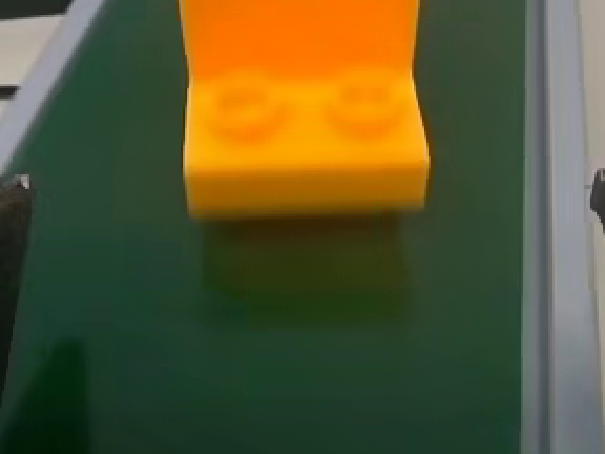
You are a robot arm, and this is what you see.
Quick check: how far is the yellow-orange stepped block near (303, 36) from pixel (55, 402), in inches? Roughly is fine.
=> Approx. 2 inches
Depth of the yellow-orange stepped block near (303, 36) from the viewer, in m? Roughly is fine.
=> Approx. 0.12 meters
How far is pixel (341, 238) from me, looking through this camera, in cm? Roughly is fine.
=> Approx. 12 centimeters
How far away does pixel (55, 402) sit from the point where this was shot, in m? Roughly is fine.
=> Approx. 0.11 meters
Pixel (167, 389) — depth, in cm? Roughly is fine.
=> Approx. 11 centimeters
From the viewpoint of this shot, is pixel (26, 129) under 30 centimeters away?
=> Yep
